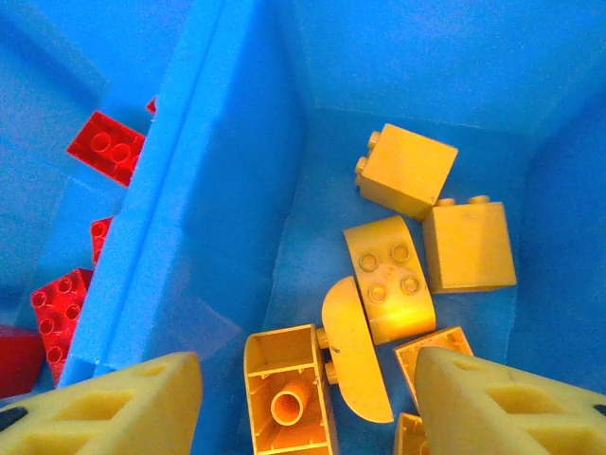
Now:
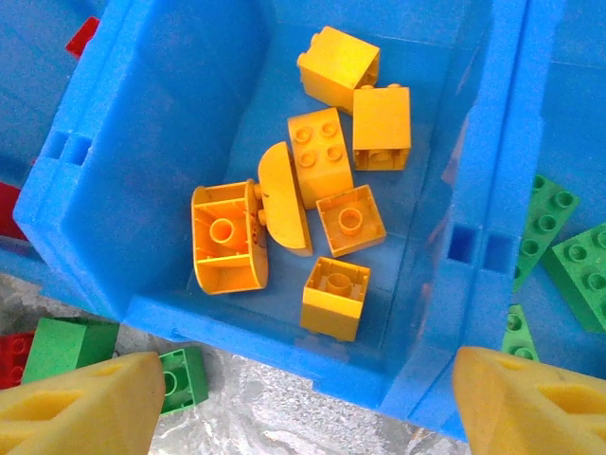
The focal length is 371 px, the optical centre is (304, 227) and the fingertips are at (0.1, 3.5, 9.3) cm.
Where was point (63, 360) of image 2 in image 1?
out of view
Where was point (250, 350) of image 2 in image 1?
out of view
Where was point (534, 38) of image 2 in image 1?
out of view
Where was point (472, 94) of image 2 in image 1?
out of view
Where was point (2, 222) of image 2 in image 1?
[2, 382]
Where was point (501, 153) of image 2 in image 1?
out of view
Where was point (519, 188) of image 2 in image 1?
out of view
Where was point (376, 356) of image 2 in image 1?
out of view
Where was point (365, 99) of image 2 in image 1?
[450, 220]
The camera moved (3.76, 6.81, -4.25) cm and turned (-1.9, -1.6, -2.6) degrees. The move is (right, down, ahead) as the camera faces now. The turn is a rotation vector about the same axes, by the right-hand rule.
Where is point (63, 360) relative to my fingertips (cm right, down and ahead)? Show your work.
Same point in image 1: out of view, so can't triangulate
Depth ≈ 20.8 cm
Right of the camera ≈ -13.7 cm
Down from the camera ≈ 7.5 cm
Offset = (right, down, depth) − fingertips = (-13.7, 7.5, 20.8) − (0.1, 3.5, 9.3) = (-13.8, 4.0, 11.5) cm
Between the fingers? no
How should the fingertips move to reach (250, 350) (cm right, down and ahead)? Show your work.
Same point in image 1: out of view, so can't triangulate
Depth ≈ 17.0 cm
Right of the camera = (x − centre x) × depth ÷ focal length = (250 − 304) × 17.0 ÷ 371 = -2.5 cm
Down from the camera = (y − centre y) × depth ÷ focal length = (350 − 227) × 17.0 ÷ 371 = 5.6 cm
Offset = (right, down, depth) − fingertips = (-2.5, 5.6, 17.0) − (0.1, 3.5, 9.3) = (-2.6, 2.1, 7.7) cm
Between the fingers? no
